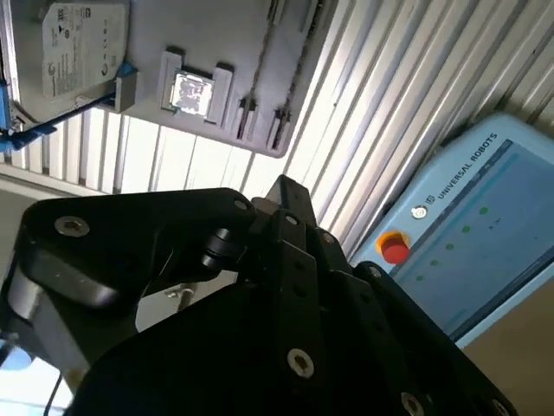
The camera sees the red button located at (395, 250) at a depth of 37 centimetres.
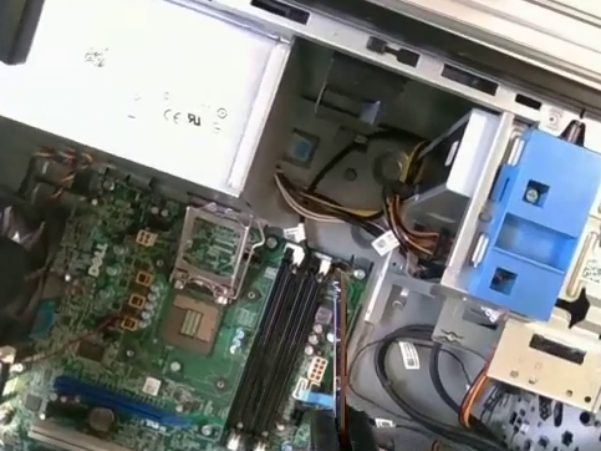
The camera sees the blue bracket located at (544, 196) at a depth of 23 centimetres.
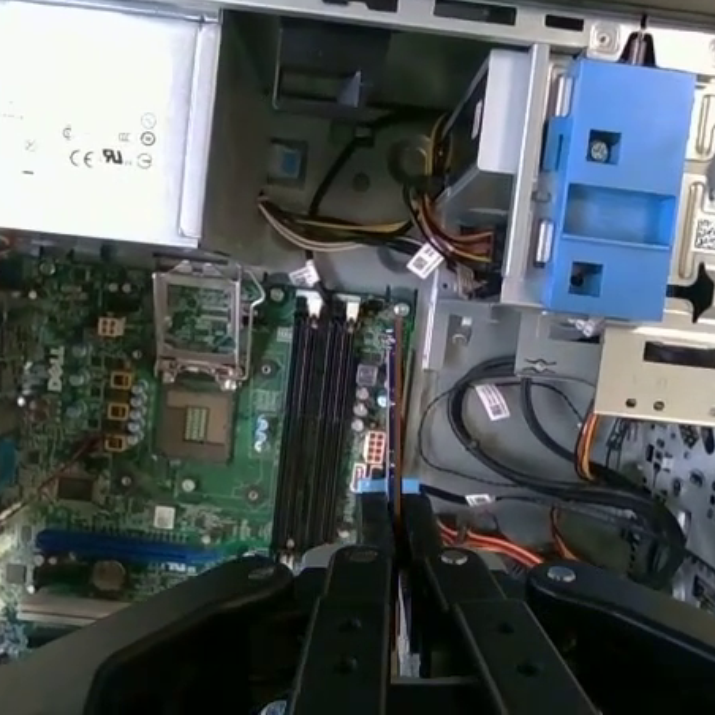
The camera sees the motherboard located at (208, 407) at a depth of 36 centimetres.
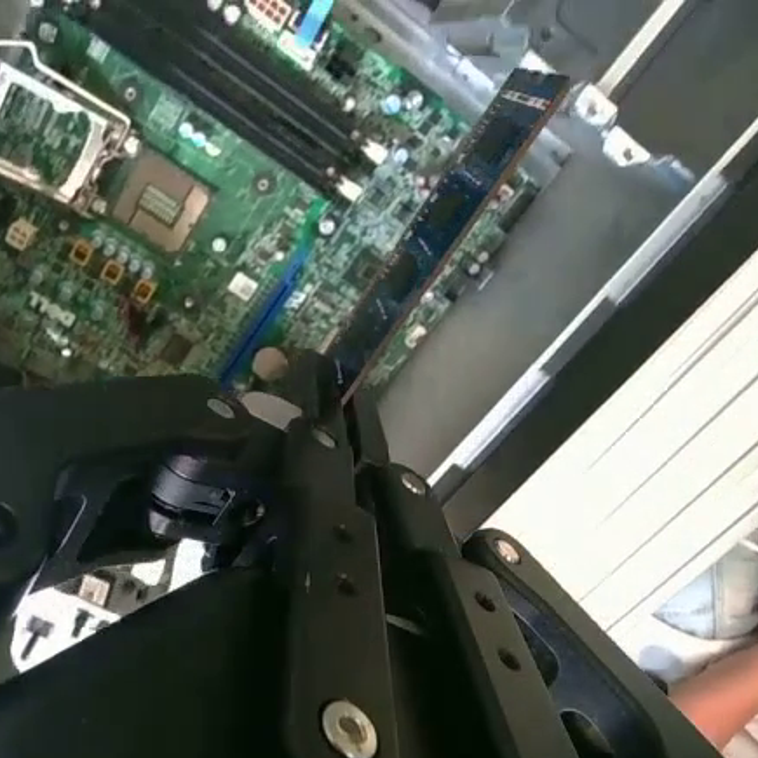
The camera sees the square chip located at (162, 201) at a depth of 35 centimetres.
